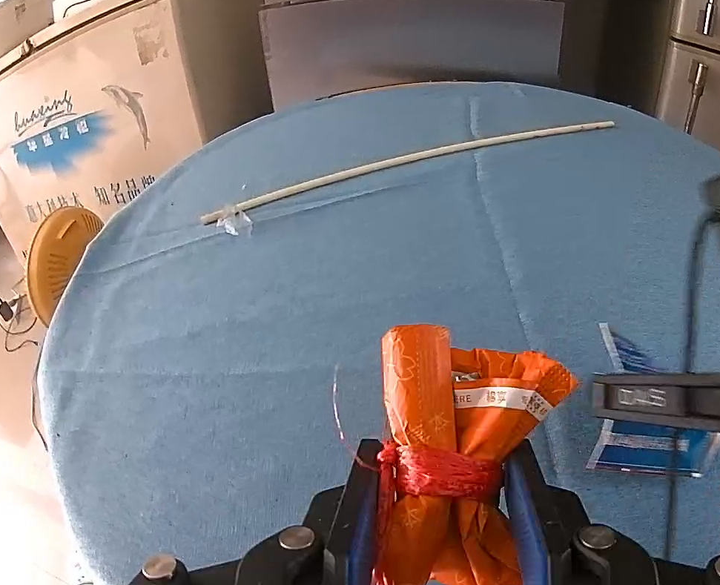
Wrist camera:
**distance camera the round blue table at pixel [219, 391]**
I'd estimate 0.303m.

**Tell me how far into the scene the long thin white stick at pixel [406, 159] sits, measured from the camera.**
Estimated at 0.509m.

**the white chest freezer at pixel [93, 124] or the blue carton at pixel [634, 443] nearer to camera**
Looks like the blue carton.

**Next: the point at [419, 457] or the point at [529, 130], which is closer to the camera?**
The point at [419, 457] is nearer.

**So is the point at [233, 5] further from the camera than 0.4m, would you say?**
Yep.

